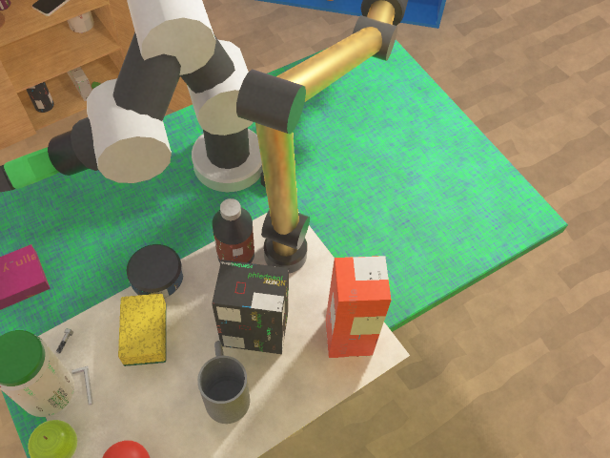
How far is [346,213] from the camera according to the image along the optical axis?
114.0 cm

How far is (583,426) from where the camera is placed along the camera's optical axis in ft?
5.772

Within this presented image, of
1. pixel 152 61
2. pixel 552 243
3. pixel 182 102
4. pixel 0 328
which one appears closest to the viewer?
pixel 152 61

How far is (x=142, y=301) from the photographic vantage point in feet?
3.283

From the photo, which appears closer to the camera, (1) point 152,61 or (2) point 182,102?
(1) point 152,61

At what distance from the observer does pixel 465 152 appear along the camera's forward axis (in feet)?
3.991

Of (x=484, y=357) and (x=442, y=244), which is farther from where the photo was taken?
(x=484, y=357)

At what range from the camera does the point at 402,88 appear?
1.292 m

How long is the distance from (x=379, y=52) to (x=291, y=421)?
0.559 metres

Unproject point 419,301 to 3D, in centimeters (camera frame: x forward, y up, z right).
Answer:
(105.9, -11.6, 18.3)

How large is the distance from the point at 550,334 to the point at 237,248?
1218mm

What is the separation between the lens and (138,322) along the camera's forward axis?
984 millimetres

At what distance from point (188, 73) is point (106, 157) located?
16.9cm

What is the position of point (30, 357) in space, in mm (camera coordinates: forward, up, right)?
(838, -162, -347)

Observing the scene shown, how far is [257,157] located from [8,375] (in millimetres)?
531

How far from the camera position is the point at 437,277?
1.082 m

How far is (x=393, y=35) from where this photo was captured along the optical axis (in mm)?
999
